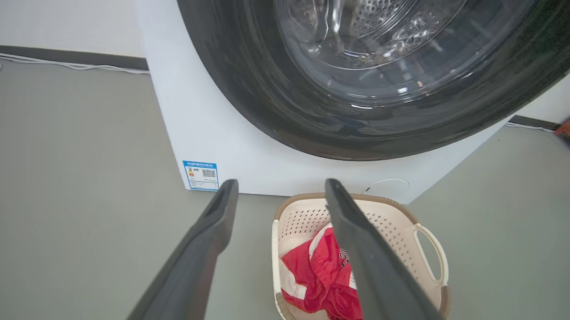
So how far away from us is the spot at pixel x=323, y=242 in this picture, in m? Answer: 0.435
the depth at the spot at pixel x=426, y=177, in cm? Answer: 51.4
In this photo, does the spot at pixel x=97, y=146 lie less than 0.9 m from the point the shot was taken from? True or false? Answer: True
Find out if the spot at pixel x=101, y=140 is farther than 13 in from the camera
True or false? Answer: True
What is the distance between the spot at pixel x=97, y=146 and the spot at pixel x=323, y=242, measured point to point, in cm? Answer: 66.4
